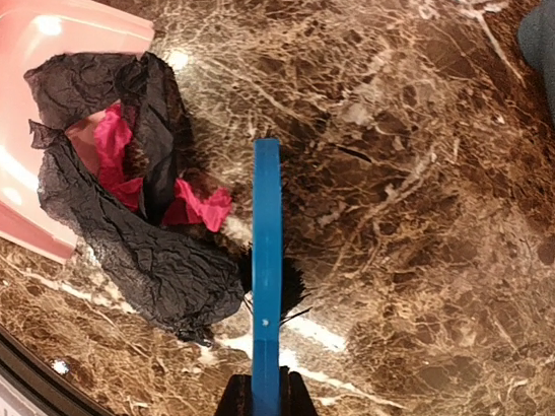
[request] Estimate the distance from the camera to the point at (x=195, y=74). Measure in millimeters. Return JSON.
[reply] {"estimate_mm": 164}
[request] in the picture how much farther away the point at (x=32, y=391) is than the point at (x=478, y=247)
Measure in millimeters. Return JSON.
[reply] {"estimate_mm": 48}
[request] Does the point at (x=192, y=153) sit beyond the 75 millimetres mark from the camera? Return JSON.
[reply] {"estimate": true}
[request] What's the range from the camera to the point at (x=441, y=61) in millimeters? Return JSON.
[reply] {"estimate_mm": 150}
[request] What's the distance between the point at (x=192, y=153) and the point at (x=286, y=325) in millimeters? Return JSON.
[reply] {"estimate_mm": 101}
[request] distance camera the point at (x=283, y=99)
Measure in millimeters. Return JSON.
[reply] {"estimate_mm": 161}
